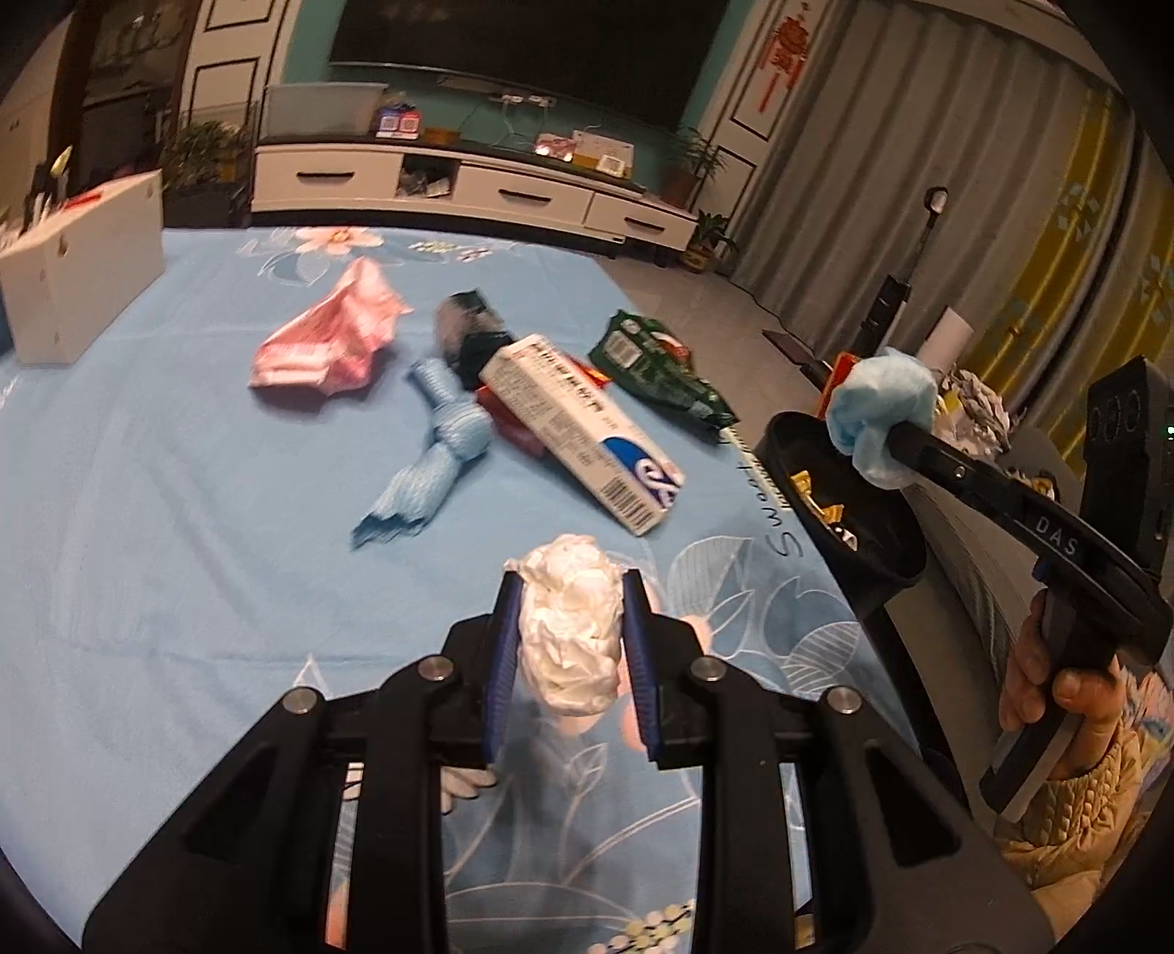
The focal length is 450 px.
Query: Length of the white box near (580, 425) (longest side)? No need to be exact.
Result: 13 centimeters.
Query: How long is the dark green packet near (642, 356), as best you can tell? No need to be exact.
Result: 13 centimeters.
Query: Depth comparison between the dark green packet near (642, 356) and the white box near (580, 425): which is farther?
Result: The dark green packet.
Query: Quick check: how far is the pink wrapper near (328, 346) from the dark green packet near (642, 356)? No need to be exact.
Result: 23 centimeters.
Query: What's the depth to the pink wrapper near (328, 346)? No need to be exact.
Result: 24 centimeters.
